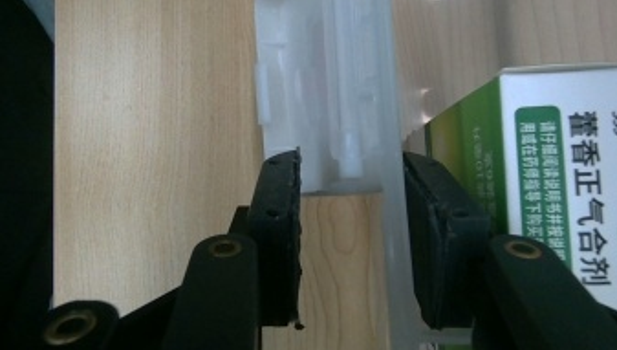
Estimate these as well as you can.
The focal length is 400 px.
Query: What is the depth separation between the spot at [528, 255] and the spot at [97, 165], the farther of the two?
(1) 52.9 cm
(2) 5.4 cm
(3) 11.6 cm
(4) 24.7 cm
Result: (3)
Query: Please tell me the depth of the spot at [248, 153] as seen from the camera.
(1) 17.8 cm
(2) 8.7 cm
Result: (1)
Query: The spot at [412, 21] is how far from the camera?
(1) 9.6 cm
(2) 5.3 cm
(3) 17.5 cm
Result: (3)
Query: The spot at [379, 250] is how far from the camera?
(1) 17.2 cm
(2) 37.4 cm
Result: (1)
